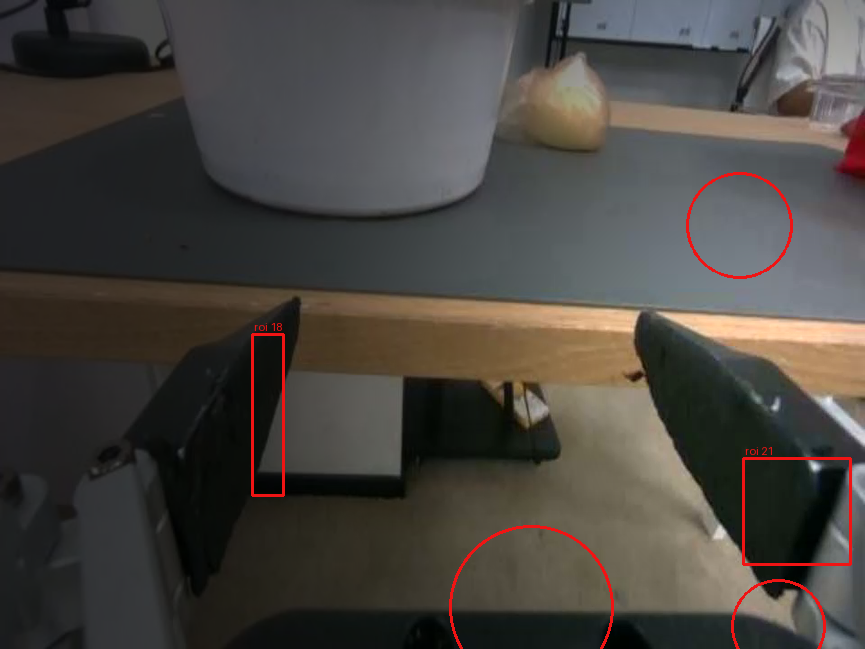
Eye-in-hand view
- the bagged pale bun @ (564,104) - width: 0.083 metres
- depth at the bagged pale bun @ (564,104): 0.389 metres
